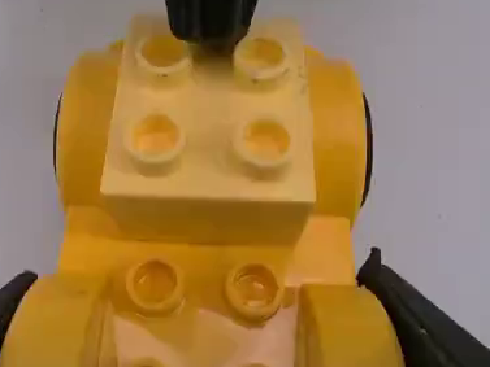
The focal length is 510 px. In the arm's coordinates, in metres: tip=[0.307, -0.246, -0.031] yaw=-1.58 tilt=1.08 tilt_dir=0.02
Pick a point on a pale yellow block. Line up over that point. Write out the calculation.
Pale yellow block: at (209, 173)
Where the gripper would land: (202, 296)
Offset right in the picture ≈ 0.003 m
Offset up in the picture ≈ 0.009 m
Picture right, in the arm's axes = (cos(yaw), sin(yaw)) = (cos(-1.58), sin(-1.58)) = (-0.009, -1.000)
Picture up, in the arm's axes = (-sin(yaw), cos(yaw)) = (1.000, -0.009)
Move = offset right × picture right + offset up × picture up = 0.003 × (-0.009, -1.000) + 0.009 × (1.000, -0.009) = (0.009, -0.003) m
Goal = tip + move = (0.307, -0.246) + (0.009, -0.003) = (0.316, -0.249) m
Distance to move = √(0.009² + (-0.003)²) = 0.009 m
Already lined up (within 0.02 m)? 0.009 < 0.02, so yes
